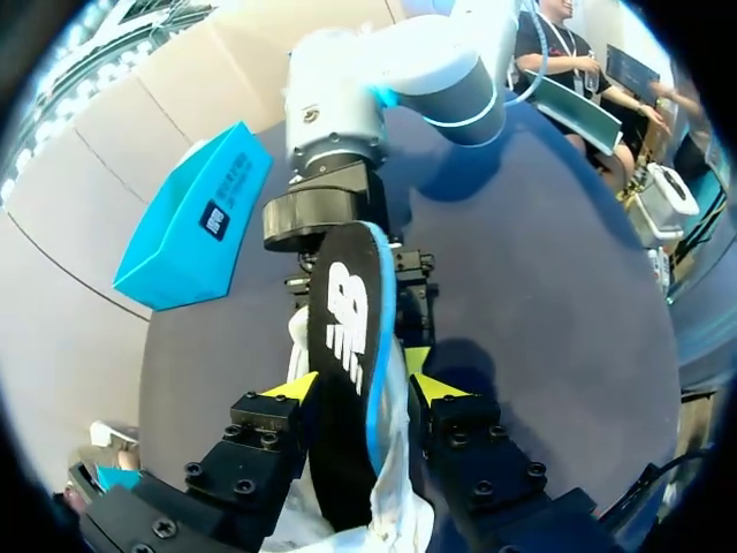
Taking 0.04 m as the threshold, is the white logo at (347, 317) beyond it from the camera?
yes
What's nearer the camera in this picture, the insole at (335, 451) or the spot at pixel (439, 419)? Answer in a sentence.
Of the insole at (335, 451) and the spot at pixel (439, 419), nearest the camera position is the spot at pixel (439, 419).
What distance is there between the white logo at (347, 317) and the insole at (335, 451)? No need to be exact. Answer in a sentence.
Measured point to point, the white logo at (347, 317) and the insole at (335, 451) are 0.06 m apart.
